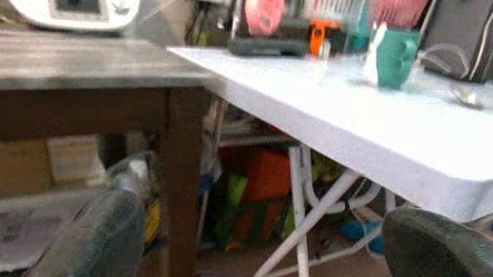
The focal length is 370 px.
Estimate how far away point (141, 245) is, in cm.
9.8
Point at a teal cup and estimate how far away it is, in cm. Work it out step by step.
Location: (398, 46)
Endpoints: (390, 87), (400, 31)
Size in pixels = sqrt((400 - 390)**2 + (87 - 31)**2) = 57 px
Physical size ~ 8.7 cm
Distance from the camera = focal length * physical size / size in pixels = 370 * 8.7 / 57 = 56.5 cm
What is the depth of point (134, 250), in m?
0.09
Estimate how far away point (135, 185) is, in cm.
101.7
